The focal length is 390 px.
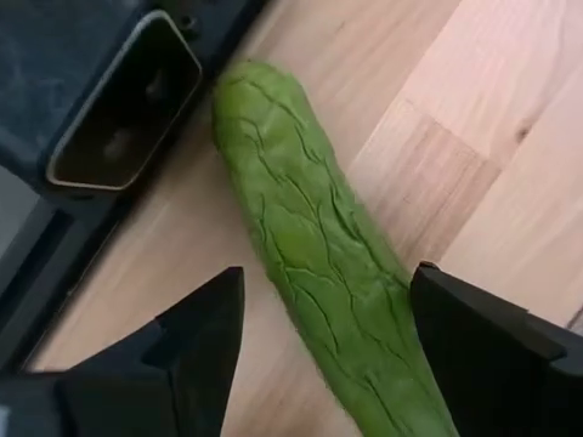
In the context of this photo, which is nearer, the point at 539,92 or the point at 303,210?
the point at 303,210

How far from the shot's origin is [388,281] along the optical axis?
0.104 m

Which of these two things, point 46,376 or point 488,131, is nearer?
point 46,376

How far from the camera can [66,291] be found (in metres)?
0.131

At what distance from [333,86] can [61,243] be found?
0.104 metres

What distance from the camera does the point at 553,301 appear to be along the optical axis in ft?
0.467

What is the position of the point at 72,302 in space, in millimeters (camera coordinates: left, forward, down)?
(74, 132, 28)

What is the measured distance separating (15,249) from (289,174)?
94 millimetres

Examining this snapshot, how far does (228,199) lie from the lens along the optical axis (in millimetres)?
130

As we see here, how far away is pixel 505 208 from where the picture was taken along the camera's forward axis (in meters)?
0.139

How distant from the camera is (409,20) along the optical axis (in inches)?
5.24

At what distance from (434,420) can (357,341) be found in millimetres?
28

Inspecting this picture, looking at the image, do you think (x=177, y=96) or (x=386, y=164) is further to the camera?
(x=386, y=164)

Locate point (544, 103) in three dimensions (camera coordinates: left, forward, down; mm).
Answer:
(-90, 136, -41)

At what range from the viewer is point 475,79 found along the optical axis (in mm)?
135

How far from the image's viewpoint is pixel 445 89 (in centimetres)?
13.5

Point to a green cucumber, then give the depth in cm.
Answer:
[321,267], 10.3 cm
